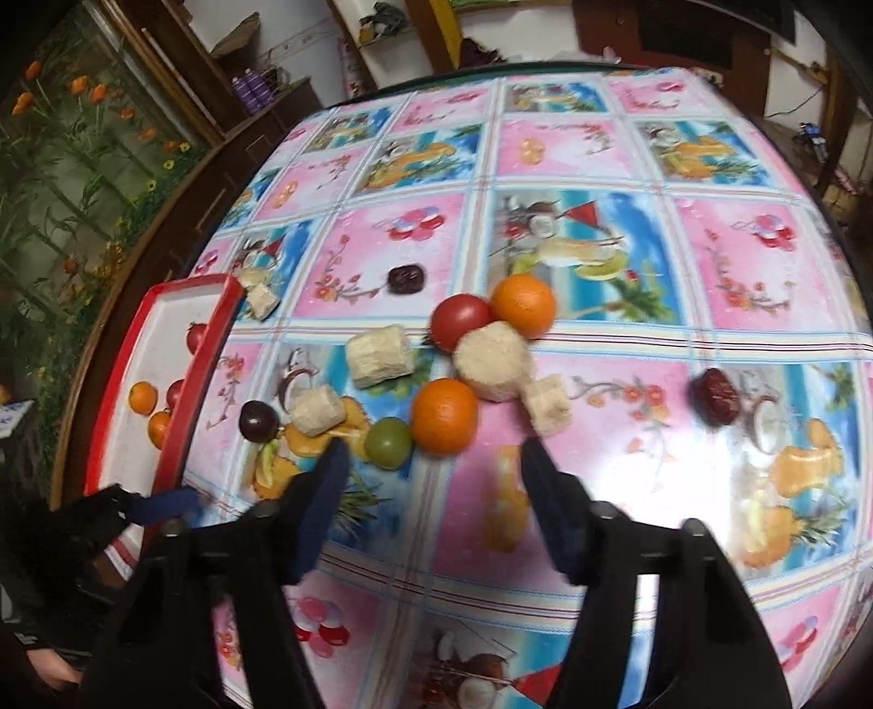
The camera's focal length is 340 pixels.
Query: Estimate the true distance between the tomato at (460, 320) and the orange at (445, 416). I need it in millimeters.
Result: 50 mm
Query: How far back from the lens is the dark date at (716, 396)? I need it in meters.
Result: 0.116 m
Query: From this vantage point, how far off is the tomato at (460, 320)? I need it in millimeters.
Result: 165 mm
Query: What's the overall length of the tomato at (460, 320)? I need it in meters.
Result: 0.034 m
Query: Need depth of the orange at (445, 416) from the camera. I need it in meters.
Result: 0.141 m
